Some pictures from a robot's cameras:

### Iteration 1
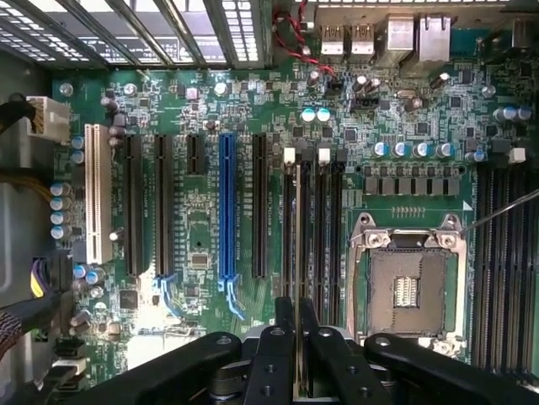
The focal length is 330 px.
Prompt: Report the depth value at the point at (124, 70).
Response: about 21.2 centimetres


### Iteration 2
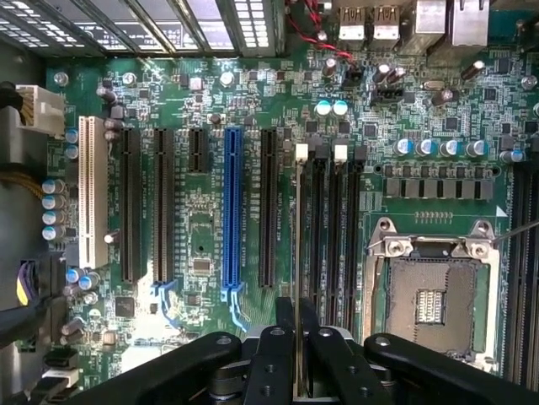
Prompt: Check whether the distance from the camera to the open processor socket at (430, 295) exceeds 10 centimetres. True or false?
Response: true

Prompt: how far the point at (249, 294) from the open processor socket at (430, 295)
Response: about 10.6 centimetres

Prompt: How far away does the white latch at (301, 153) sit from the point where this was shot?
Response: about 17.4 centimetres


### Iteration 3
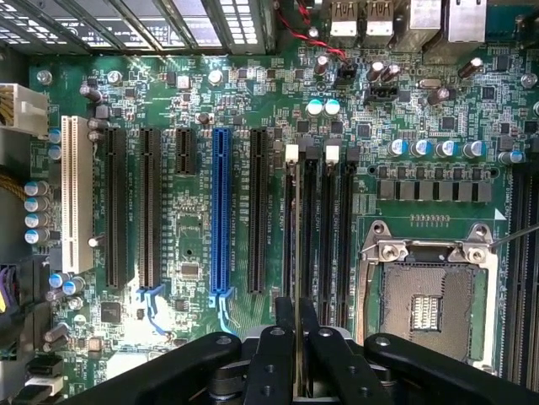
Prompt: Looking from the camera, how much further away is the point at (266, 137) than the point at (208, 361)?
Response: about 8.9 centimetres

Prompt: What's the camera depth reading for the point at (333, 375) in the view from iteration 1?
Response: about 8.2 centimetres

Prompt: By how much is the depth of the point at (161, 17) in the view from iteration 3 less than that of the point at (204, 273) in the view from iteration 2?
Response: 4.6 centimetres

